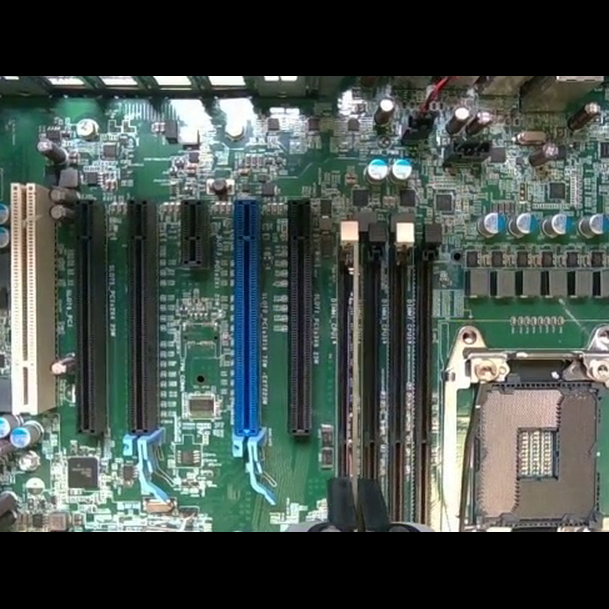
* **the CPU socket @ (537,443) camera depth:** 19 cm
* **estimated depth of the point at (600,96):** 20 cm
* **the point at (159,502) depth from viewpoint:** 20 cm
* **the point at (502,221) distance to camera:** 19 cm
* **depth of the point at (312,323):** 19 cm
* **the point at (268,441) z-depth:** 20 cm
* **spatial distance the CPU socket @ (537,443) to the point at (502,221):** 9 cm
